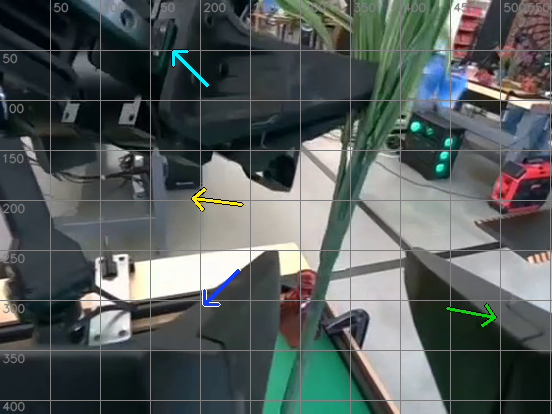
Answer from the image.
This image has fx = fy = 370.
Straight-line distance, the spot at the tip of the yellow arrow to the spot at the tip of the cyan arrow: 2488 mm.
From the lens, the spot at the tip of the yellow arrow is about 2583 mm away.
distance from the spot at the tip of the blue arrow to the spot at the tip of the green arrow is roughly 53 mm
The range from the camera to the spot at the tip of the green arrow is 63 mm.
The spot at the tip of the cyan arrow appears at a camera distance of 148 mm.
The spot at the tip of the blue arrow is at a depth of 74 mm.
